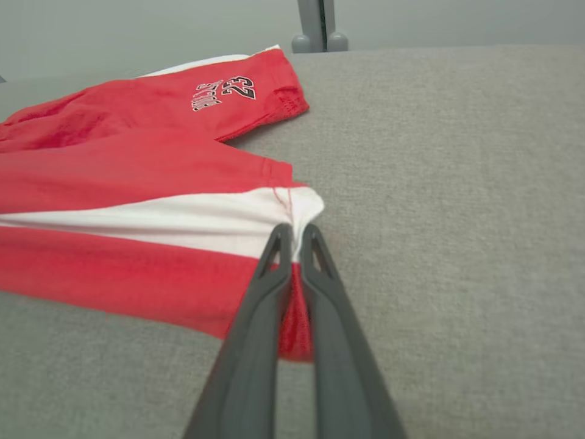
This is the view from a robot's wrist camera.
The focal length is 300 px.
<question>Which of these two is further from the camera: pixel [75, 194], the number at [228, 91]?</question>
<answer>The number at [228, 91].</answer>
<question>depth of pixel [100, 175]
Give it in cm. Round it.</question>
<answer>19cm.</answer>
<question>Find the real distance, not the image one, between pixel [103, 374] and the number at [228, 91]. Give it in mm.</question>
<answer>215mm.</answer>
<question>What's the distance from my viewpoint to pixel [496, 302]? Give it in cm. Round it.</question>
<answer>15cm.</answer>
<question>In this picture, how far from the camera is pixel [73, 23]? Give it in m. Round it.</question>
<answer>0.65m.</answer>
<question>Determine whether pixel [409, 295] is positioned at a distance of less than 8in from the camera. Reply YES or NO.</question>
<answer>YES.</answer>
